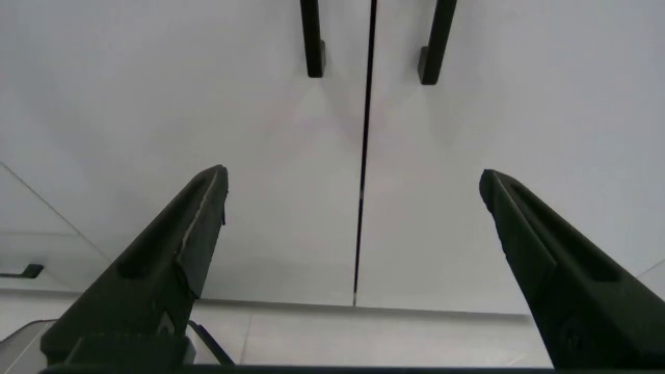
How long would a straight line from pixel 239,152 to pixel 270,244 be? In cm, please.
16.9
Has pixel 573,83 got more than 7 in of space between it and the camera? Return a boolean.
True
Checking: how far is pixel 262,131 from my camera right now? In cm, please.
30.4
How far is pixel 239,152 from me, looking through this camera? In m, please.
0.325
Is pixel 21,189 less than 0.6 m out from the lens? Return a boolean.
True
